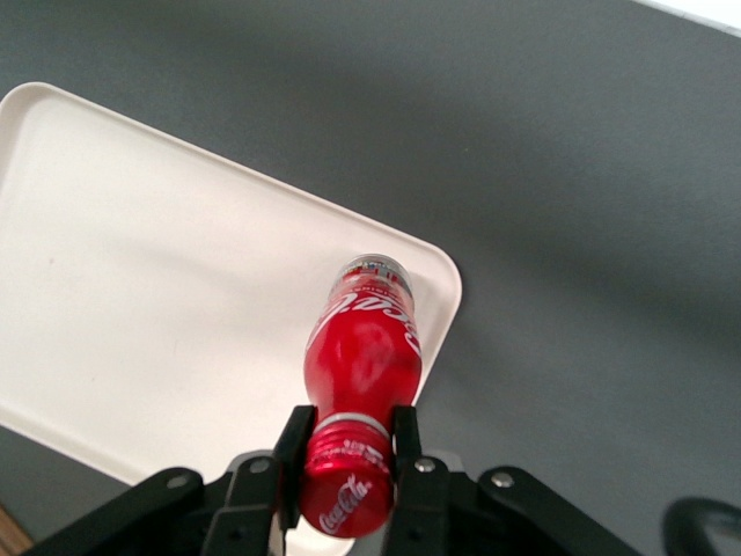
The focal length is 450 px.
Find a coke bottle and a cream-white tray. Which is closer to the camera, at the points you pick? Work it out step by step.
Coke bottle: pixel (362, 353), depth ≈ 14.5 cm
Cream-white tray: pixel (151, 278), depth ≈ 34.4 cm
Depths: 14.5 < 34.4
Closer: coke bottle
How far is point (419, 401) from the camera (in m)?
0.337
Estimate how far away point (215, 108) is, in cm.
33.2
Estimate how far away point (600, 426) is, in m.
0.330
